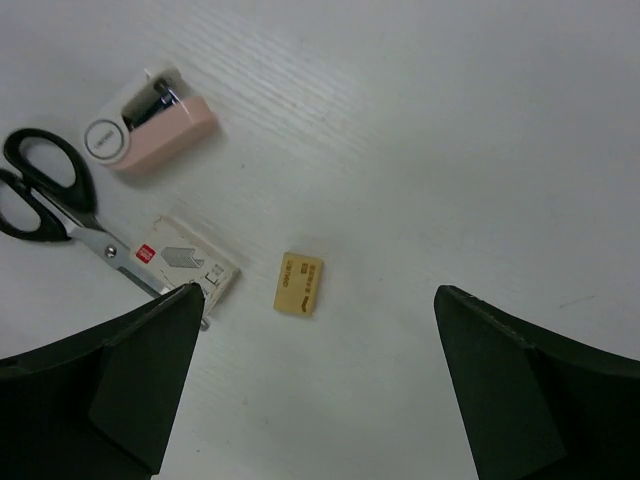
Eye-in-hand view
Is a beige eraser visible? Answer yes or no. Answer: Yes.
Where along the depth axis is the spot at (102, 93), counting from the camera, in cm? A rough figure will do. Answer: Approximately 23 cm.
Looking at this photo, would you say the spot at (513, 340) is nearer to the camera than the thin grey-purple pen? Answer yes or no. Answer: I can't see the thin grey-purple pen here.
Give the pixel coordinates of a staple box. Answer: (185, 262)
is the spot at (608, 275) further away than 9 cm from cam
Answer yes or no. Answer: Yes.
